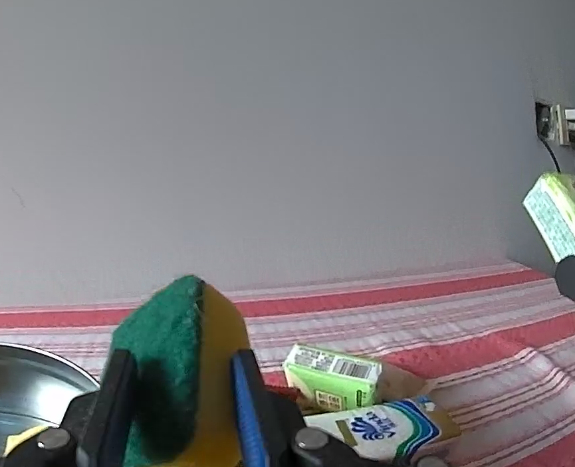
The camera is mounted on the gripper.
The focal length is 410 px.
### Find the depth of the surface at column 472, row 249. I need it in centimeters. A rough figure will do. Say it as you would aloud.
Fifty-nine centimetres.

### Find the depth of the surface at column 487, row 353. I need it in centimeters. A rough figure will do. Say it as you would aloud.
Thirty-five centimetres.

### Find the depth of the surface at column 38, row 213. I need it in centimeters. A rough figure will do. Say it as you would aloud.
Forty-two centimetres.

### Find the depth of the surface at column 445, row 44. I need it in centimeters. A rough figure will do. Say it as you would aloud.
Forty-nine centimetres.

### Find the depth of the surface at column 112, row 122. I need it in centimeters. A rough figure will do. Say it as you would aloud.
Forty-two centimetres.

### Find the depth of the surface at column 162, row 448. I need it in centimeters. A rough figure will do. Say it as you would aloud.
Nine centimetres.

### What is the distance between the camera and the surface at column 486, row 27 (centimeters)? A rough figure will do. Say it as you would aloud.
Forty-nine centimetres.

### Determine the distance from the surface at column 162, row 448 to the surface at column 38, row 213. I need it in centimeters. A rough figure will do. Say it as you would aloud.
Forty-two centimetres.

